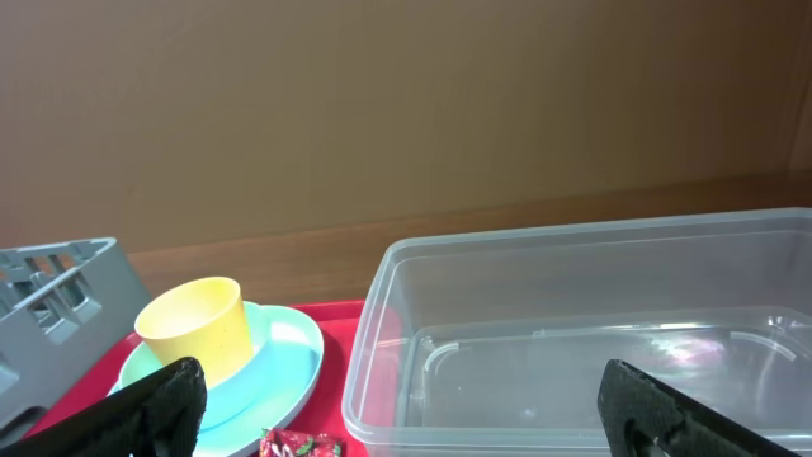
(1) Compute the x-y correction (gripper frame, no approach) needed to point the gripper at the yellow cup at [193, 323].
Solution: Left: 16 centimeters, then down: 13 centimeters
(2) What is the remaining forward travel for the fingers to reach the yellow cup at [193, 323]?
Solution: 18 centimeters
